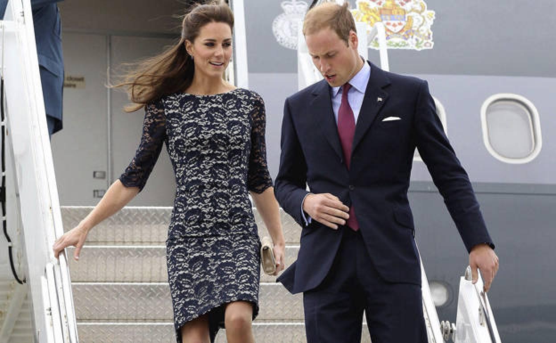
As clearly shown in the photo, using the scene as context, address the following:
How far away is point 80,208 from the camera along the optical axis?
927cm

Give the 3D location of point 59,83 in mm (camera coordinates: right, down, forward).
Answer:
(-1099, -440, 8750)

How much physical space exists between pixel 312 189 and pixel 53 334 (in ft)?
3.42

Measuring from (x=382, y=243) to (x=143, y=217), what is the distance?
4.80 metres

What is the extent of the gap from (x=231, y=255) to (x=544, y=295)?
6.34 m

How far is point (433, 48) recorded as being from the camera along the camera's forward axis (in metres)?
12.6

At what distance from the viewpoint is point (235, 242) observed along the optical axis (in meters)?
5.57

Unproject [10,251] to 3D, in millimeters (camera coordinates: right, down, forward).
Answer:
(-1256, 377, 8164)

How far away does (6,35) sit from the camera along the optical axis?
812 cm

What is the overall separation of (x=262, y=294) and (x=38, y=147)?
218 cm

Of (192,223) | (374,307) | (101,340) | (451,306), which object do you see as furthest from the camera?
(451,306)

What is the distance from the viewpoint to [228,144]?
5.71 m

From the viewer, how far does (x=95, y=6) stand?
18375 millimetres

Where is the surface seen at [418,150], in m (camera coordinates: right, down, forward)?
(0.40, -0.06, 4.96)

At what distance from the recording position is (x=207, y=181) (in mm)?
5613

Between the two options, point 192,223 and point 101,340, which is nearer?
point 192,223

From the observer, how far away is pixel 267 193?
19.8 ft

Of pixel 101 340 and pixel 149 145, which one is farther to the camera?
pixel 101 340

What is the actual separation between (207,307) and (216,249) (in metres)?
0.24

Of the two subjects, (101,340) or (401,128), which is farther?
(101,340)

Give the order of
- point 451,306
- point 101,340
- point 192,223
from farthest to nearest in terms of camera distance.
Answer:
point 451,306, point 101,340, point 192,223

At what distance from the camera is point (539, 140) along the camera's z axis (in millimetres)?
12289

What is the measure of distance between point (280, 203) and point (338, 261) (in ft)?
1.41
